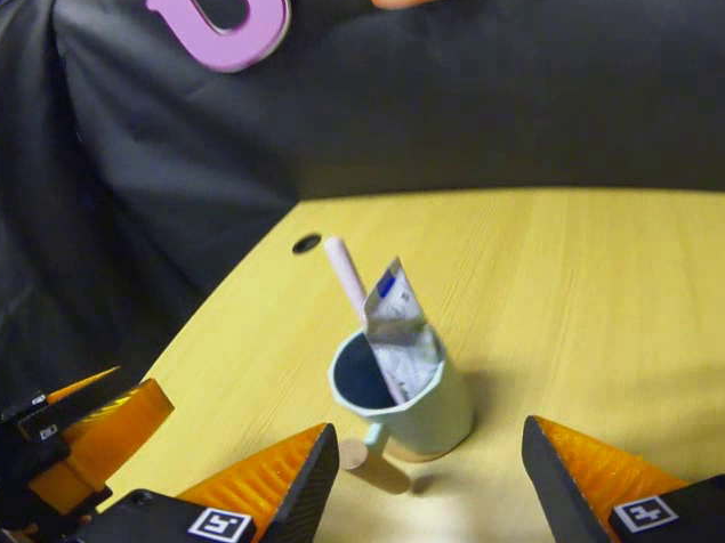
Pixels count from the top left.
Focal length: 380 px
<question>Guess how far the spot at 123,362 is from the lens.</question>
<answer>32.9 in</answer>
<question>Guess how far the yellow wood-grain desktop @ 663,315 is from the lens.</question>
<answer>9.2 in</answer>
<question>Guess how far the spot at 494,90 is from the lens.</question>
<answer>14.3 in</answer>
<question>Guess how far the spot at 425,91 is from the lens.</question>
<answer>16.0 in</answer>
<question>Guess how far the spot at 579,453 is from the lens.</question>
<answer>3.7 in</answer>
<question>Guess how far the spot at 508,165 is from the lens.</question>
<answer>17.6 in</answer>
